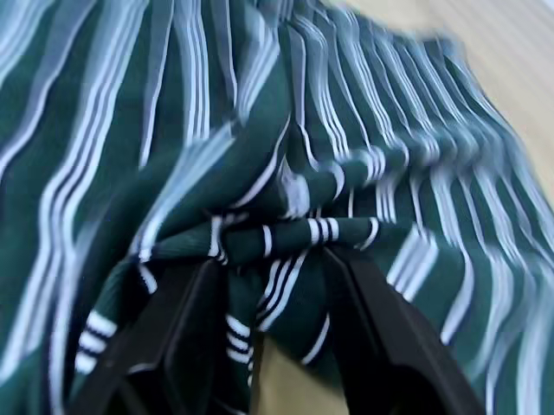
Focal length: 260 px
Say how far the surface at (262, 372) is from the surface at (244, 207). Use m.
~0.064 meters
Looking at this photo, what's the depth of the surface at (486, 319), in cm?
~11.2 centimeters
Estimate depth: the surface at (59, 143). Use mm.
~98 millimeters
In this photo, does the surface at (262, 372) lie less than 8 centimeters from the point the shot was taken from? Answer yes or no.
no
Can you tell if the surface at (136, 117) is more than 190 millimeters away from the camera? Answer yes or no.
no
